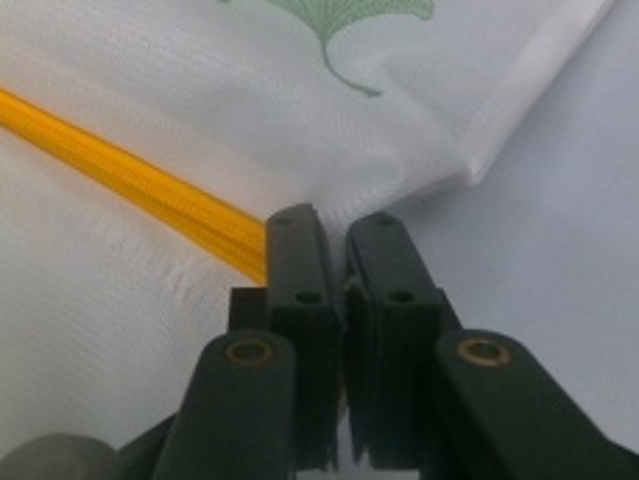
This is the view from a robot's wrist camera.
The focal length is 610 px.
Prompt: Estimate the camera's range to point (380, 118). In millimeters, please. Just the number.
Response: 149

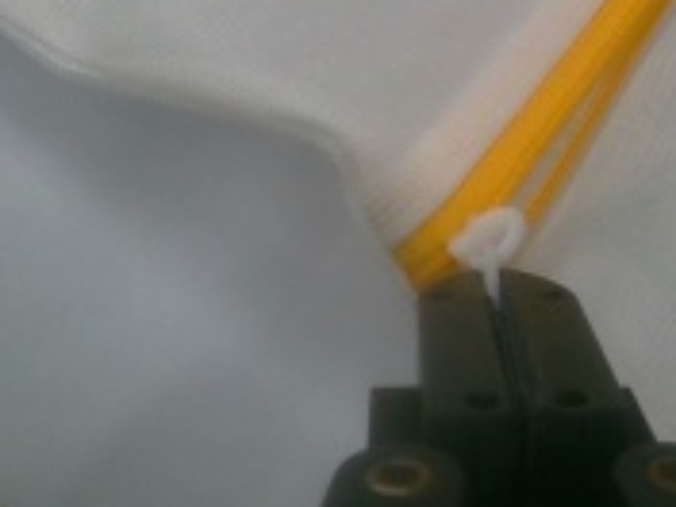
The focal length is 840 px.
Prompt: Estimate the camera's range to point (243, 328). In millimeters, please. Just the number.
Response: 146

